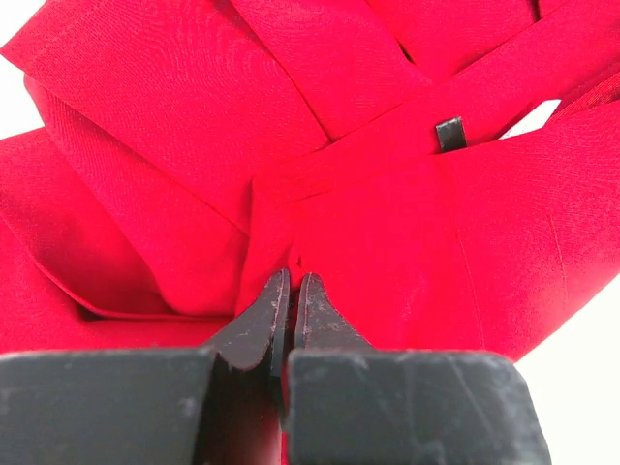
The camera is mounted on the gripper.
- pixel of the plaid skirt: Not in frame
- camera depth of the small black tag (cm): 16.4
